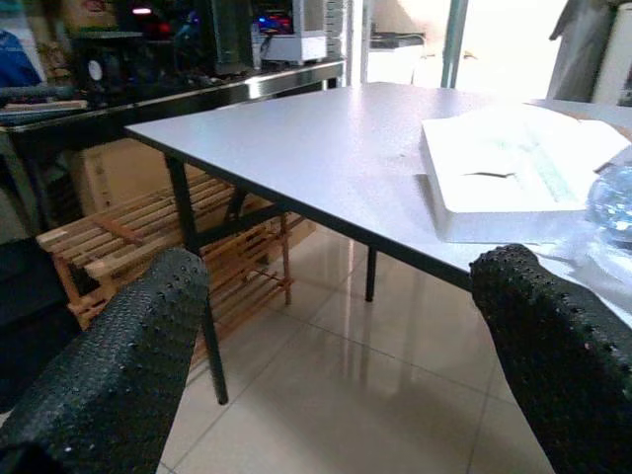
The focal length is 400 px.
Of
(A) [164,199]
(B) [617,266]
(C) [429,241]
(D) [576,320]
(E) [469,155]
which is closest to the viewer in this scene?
(D) [576,320]

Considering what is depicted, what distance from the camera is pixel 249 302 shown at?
48.77 inches

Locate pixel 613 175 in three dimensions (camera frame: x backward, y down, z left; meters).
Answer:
(-0.318, -0.046, -0.236)

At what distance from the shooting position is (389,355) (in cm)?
114.4

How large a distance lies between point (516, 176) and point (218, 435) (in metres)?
0.879

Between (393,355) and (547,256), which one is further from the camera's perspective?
(393,355)

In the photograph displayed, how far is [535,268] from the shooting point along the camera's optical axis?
84 mm

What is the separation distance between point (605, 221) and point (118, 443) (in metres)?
0.356

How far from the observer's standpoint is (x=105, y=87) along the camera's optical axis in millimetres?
1030

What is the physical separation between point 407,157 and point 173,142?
353 mm

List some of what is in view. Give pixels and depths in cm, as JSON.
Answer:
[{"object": "white papers", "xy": [513, 172], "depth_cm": 41.3}]

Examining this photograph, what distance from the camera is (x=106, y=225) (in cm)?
87.6

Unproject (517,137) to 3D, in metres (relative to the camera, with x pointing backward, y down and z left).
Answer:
(-0.428, -0.101, -0.216)

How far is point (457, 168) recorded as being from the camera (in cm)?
42.4

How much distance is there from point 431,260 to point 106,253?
0.715 metres

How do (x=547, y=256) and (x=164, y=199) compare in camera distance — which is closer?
(x=547, y=256)

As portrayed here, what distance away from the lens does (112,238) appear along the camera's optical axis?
0.848 meters

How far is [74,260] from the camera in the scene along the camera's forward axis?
781 mm
